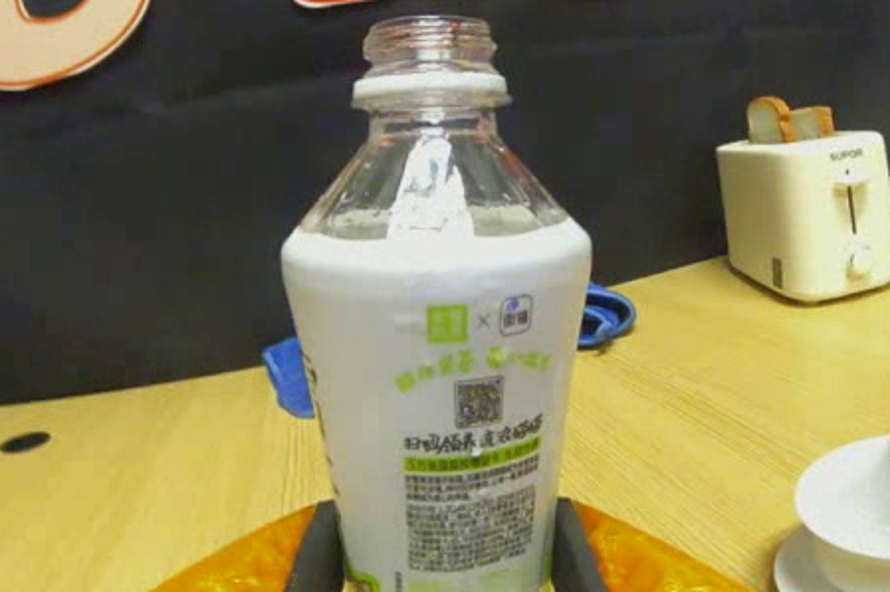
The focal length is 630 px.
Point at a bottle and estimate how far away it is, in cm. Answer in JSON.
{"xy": [437, 256], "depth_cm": 9.1}
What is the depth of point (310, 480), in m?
0.35
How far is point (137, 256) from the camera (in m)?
0.53
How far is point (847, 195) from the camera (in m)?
0.44
